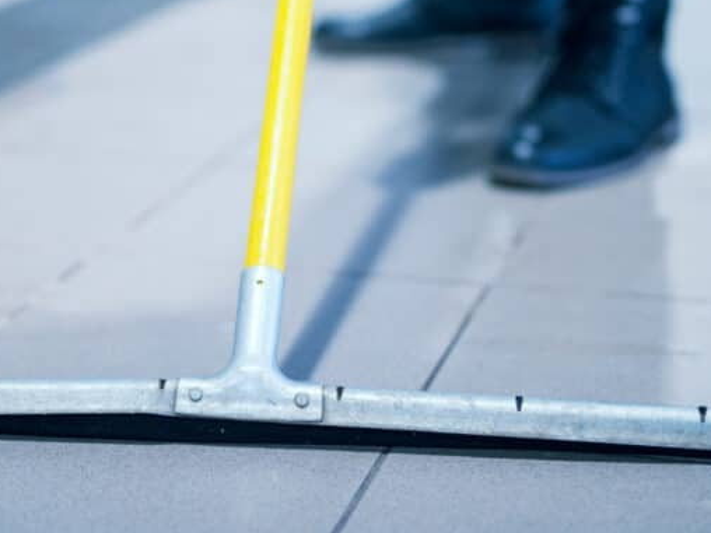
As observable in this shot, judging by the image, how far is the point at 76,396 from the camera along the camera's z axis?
1047 millimetres

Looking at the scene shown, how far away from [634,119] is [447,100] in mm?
310

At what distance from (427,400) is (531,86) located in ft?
3.38

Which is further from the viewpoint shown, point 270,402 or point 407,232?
point 407,232

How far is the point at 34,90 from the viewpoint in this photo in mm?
1987

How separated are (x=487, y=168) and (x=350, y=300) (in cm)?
39

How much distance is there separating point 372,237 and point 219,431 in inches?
18.2

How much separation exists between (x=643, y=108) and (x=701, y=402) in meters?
0.60

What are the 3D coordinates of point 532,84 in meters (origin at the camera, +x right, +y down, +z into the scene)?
(0.21, -0.21, 2.02)

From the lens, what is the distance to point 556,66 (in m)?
1.73

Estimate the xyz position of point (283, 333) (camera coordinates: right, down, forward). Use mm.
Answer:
(-53, 49, 1275)

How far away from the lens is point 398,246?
1472 millimetres

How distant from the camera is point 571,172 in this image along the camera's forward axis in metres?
1.63

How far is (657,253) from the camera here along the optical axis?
1.46m

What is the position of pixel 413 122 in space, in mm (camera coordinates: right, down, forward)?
(62, -154, 1859)

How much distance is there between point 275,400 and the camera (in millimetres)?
1054

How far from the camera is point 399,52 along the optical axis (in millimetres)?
2170

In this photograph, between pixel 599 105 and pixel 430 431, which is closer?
pixel 430 431

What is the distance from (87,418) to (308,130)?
81 cm

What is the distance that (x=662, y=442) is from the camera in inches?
41.2

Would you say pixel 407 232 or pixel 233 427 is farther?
pixel 407 232
